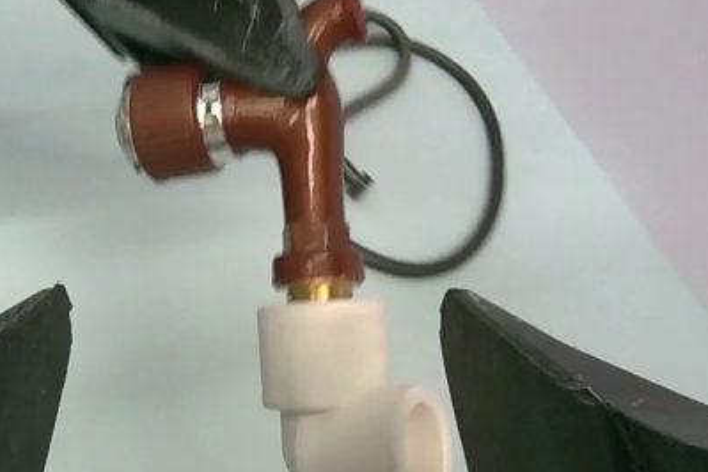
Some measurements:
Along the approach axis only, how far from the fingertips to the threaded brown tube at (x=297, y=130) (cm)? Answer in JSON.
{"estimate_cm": 7}
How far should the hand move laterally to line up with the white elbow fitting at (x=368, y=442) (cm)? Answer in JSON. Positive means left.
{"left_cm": -3}
